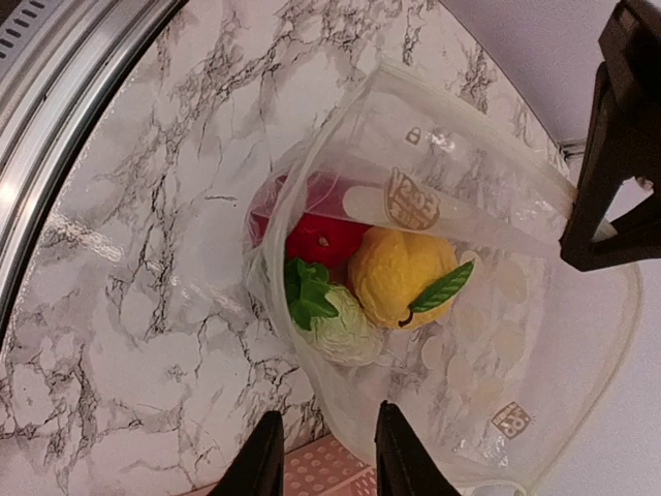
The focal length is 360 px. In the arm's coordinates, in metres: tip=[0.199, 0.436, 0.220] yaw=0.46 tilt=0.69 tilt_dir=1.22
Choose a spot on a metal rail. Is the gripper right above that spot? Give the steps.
Metal rail: at (72, 63)
Where the gripper would land: (192, 310)
Gap right in the image ≈ -0.111 m
Gap up in the image ≈ 0.201 m
Image right, in the arm's axes = (cos(yaw), sin(yaw)) = (cos(0.46), sin(0.46)) = (0.896, 0.444)
Image up, in the arm's axes = (-sin(yaw), cos(yaw)) = (-0.444, 0.896)
Move = gap right · image right + gap up · image up = -0.111 · (0.896, 0.444) + 0.201 · (-0.444, 0.896) = (-0.189, 0.131) m
Goal = tip + move = (0.199, 0.436) + (-0.189, 0.131) = (0.010, 0.567) m
Length of the move = √((-0.189)² + 0.131²) = 0.230 m
Lined up (within 0.02 m)? 0.230 ≥ 0.02, so no
